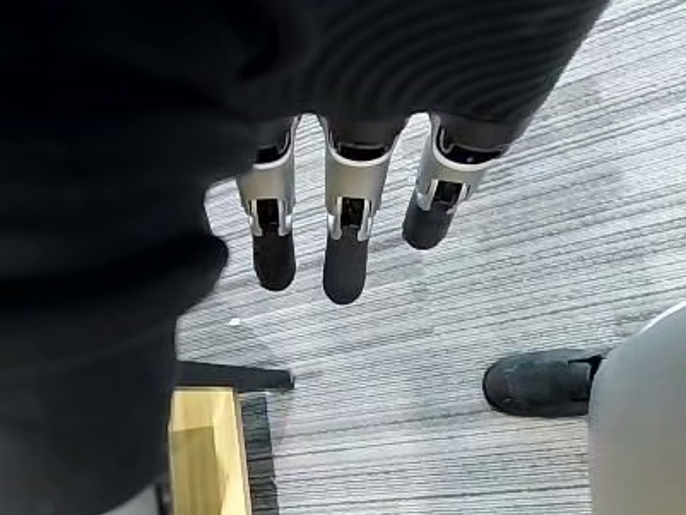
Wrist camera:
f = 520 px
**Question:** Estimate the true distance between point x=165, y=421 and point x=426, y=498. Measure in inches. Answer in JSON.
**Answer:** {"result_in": 21.6}

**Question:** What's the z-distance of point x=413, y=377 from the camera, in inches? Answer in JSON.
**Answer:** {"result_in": 22.7}

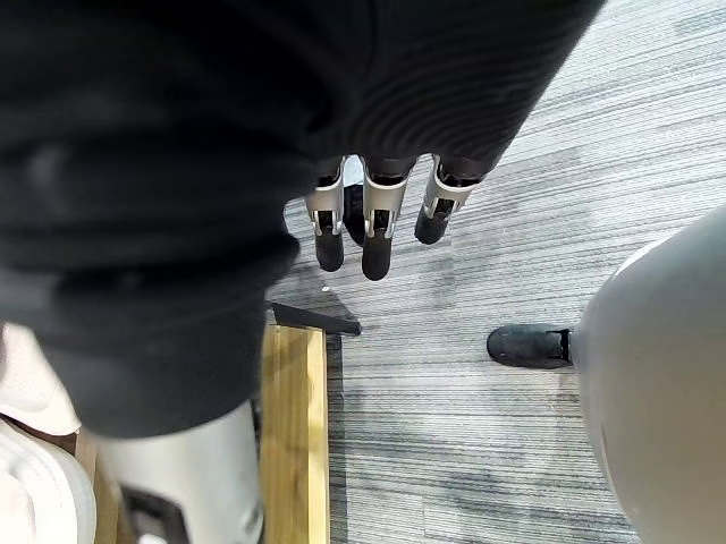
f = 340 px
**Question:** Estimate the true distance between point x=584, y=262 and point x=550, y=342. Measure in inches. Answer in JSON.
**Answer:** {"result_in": 5.3}

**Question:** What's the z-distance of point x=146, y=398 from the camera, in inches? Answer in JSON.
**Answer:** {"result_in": 2.5}

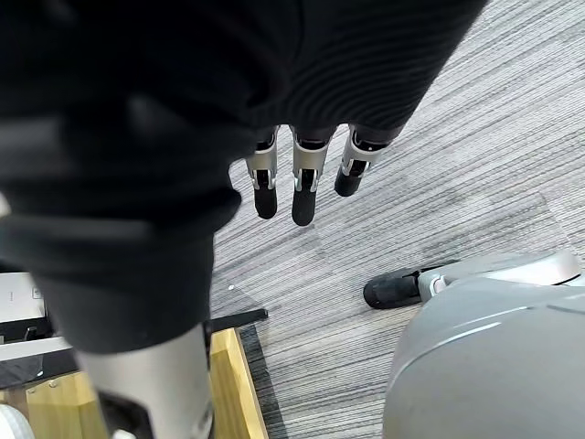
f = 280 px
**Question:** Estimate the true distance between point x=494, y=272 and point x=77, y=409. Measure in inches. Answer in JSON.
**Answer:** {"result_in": 16.5}

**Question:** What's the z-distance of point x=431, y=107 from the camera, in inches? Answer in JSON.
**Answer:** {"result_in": 21.1}

